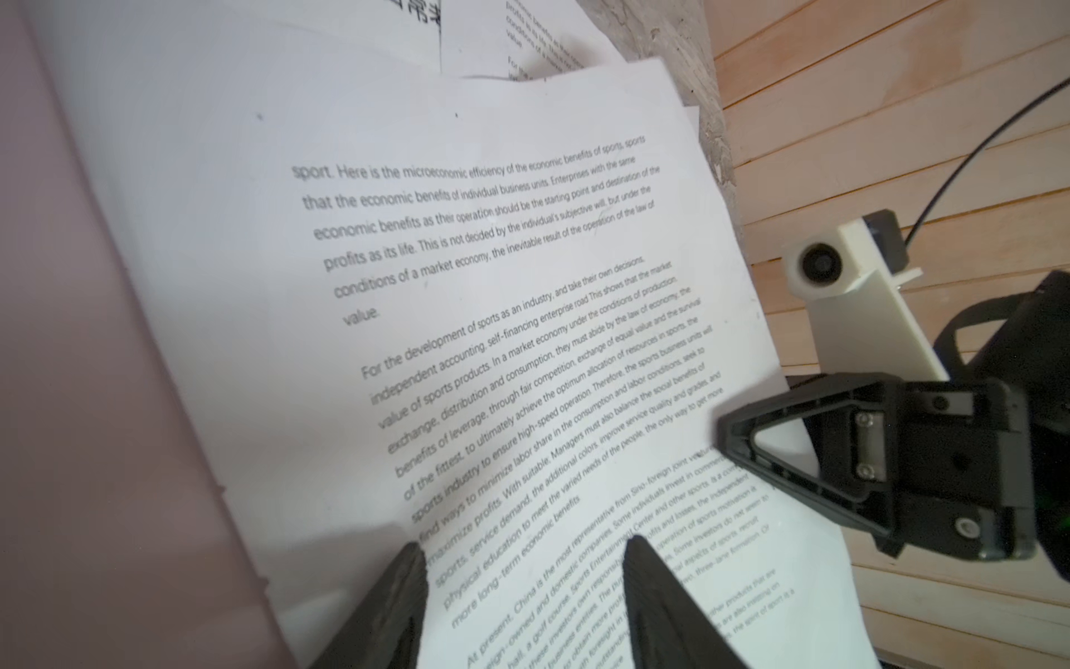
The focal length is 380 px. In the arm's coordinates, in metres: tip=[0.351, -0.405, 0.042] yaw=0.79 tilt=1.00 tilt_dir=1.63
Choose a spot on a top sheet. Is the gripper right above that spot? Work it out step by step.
Top sheet: at (521, 290)
Spot straight below the gripper: (471, 547)
Offset right in the picture ≈ 0.017 m
Offset up in the picture ≈ 0.076 m
Picture right, in the arm's axes = (cos(yaw), sin(yaw)) = (cos(0.79), sin(0.79)) = (0.704, 0.710)
Picture up, in the arm's axes = (-sin(yaw), cos(yaw)) = (-0.710, 0.704)
Move = offset right * picture right + offset up * picture up = 0.017 * (0.704, 0.710) + 0.076 * (-0.710, 0.704) = (-0.042, 0.066) m
Goal = tip + move = (0.351, -0.405) + (-0.042, 0.066) = (0.309, -0.339) m
Length of the move = sqrt((-0.042)^2 + 0.066^2) = 0.078 m
Lined up (within 0.02 m)? 0.078 >= 0.02, so no
